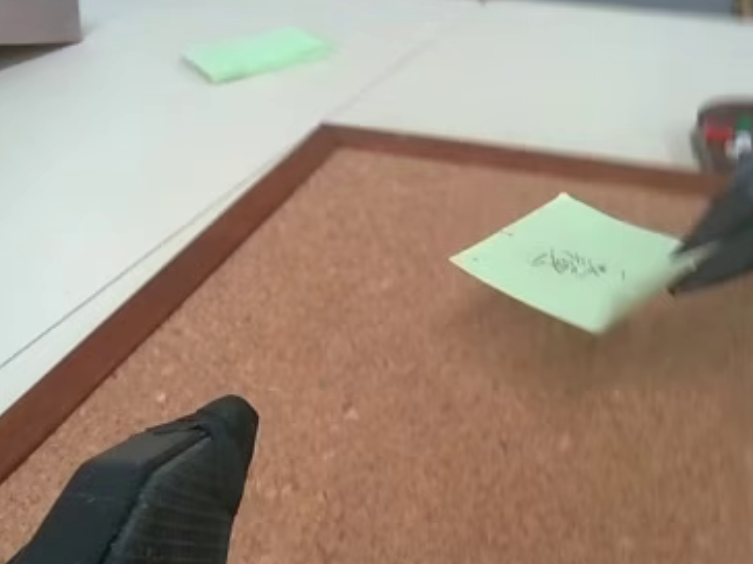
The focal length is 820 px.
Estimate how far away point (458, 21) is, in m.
0.56
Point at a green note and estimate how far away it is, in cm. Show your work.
Location: (282, 48)
Endpoints: (195, 67), (323, 41)
Apparent size = sqrt((323 - 195)**2 + (67 - 41)**2) = 131 px
Physical size ~ 8.2 cm
Distance from the camera = focal length * physical size / apparent size = 820 * 8.2 / 131 = 51.3 cm
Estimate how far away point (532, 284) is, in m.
0.24
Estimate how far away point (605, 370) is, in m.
0.25
